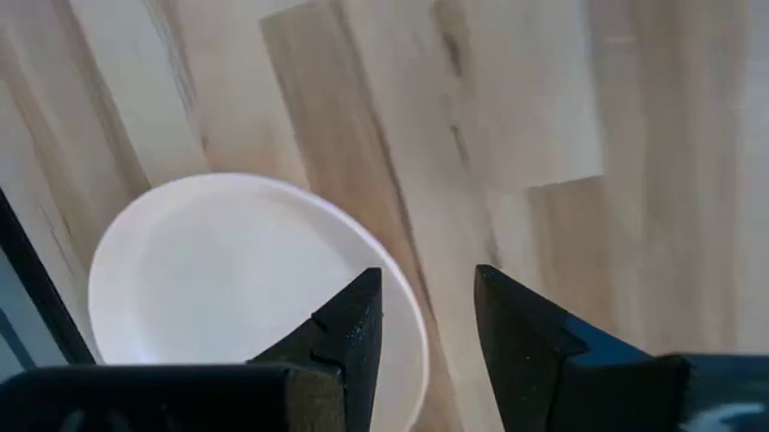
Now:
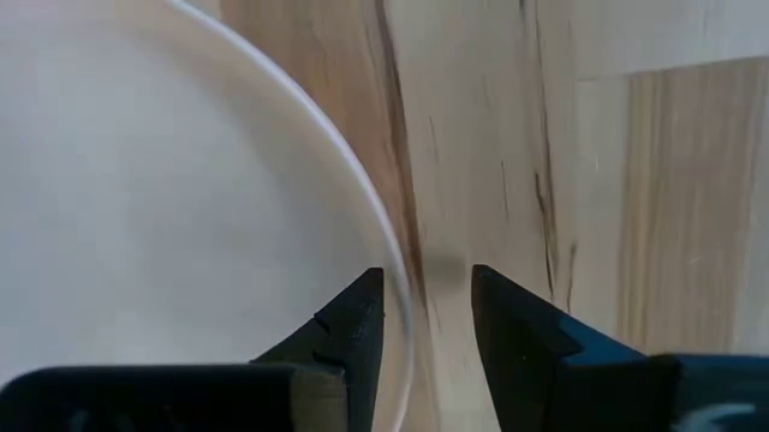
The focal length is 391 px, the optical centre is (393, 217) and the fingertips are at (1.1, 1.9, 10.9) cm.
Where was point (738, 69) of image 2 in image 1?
[587, 184]
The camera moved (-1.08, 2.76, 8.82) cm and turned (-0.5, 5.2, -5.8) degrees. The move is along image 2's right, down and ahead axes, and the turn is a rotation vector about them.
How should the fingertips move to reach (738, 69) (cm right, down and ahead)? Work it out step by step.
In image 1: (587, 184)
Lens distortion: small
With the camera's turn undone = (587, 184) rotated by (0.5, -5.2, 5.8) degrees = (547, 199)
Disparity in x = 547 - 738 = -191 px
Pixels from centre = 547 - 393 = 154 px
Depth = (focal length * move right - pixels from centre * move ahead) / disparity = (391 * (-1.08) - 154 * 8.82) / (-191) = (-422.28 - 1358.28) / (-191) = -1780.56 / (-191) = 9.3 cm
Right of the camera = (x - centre x) * depth / focal length = (738 - 393) * 9.3 / 391 = 8.2 cm
Down from the camera = (y - centre y) * depth / focal length = (69 - 217) * 9.3 / 391 = -3.5 cm
Offset = (right, down, depth) - fingertips = (8.2, -3.5, 9.3) - (1.1, 1.9, 10.9) = (7.1, -5.4, -1.6) cm
Between the fingers? no
